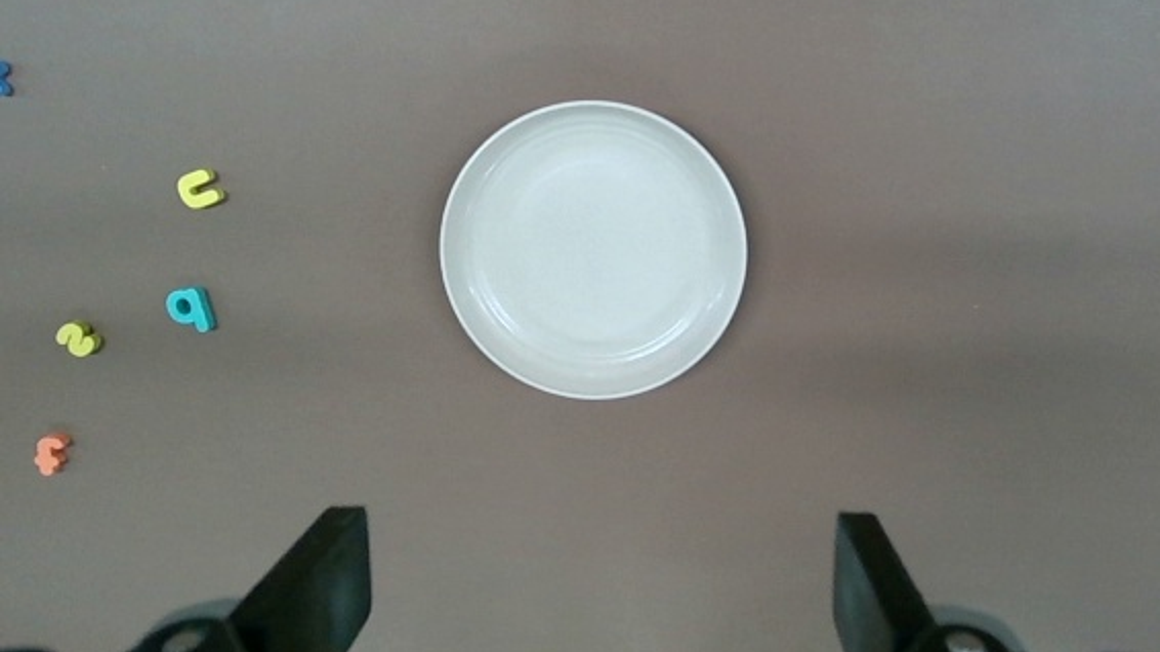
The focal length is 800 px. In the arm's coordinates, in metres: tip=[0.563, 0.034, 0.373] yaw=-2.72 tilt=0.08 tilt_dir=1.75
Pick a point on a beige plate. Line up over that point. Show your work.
Beige plate: at (591, 253)
Spot straight below the gripper: (649, 222)
Gap right in the image ~ -0.039 m
Gap up in the image ~ -0.021 m
Image right, in the arm's axes = (cos(yaw), sin(yaw)) = (cos(-2.72), sin(-2.72)) = (-0.912, -0.409)
Image up, in the arm's axes = (-sin(yaw), cos(yaw)) = (0.409, -0.912)
Move = gap right * image right + gap up * image up = -0.039 * (-0.912, -0.409) + (-0.021) * (0.409, -0.912) = (0.027, 0.035) m
Goal = tip + move = (0.563, 0.034) + (0.027, 0.035) = (0.590, 0.069) m
Length of the move = sqrt(0.027**2 + 0.035**2) = 0.044 m
Lined up before the move (within 0.02 m)? 0.044 >= 0.02, so no
